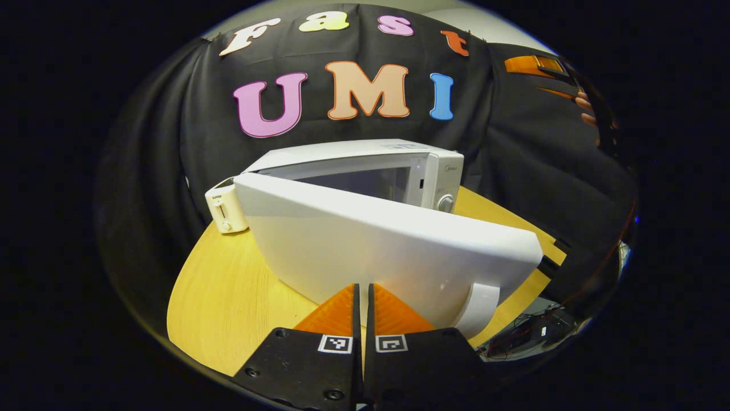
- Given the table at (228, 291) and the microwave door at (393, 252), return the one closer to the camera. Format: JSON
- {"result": "microwave door"}
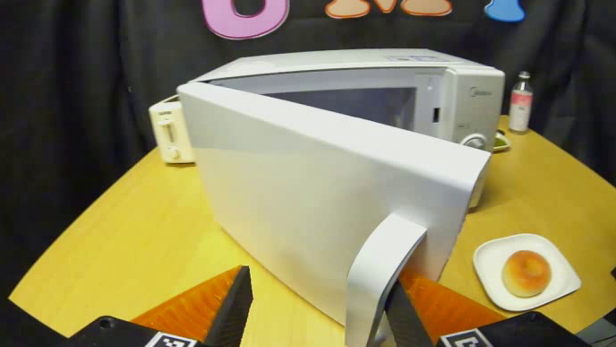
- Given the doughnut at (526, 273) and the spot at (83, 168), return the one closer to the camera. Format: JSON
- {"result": "doughnut at (526, 273)"}
